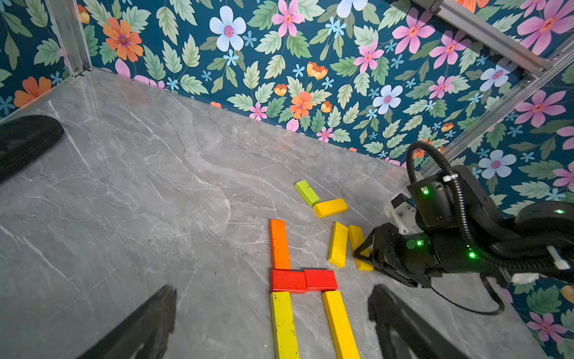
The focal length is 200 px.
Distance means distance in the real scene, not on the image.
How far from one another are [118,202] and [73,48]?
0.449 m

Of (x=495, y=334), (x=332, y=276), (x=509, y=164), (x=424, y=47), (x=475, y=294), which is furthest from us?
(x=509, y=164)

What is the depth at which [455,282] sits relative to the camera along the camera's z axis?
19.13 inches

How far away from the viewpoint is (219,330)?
0.873 ft

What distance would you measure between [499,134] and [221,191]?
2.871ft

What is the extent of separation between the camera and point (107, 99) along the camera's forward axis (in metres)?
0.454

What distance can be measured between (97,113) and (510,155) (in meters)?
1.112

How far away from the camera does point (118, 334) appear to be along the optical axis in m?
0.064

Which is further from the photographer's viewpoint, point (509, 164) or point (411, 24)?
point (509, 164)

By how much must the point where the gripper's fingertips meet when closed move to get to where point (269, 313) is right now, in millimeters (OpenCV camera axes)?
(-12, 135, 205)

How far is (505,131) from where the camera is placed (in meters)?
0.628

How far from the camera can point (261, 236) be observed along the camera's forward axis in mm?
374

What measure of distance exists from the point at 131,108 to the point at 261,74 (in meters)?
0.332

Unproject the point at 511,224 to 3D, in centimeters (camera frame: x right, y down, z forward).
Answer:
(23.5, 4.1, 20.1)

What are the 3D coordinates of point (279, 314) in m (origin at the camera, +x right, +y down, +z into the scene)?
(0.003, 0.181, 0.290)

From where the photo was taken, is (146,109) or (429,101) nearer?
(146,109)

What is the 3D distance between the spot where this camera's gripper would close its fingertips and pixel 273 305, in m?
0.236

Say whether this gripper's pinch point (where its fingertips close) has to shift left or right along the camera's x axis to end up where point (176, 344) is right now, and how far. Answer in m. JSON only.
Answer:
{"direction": "left", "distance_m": 0.122}

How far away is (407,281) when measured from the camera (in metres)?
0.339

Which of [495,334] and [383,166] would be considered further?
[383,166]

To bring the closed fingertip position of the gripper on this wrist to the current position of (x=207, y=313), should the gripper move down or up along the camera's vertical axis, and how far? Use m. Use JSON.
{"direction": "down", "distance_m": 0.118}

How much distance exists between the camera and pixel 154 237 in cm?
30.9

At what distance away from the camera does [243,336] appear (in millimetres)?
271

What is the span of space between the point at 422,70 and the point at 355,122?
0.714 ft

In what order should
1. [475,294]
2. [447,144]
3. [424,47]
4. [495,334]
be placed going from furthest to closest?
[447,144] > [424,47] > [475,294] > [495,334]

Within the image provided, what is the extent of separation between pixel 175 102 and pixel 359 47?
509 mm

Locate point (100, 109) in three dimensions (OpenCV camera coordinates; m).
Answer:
(-0.377, -0.142, 0.427)
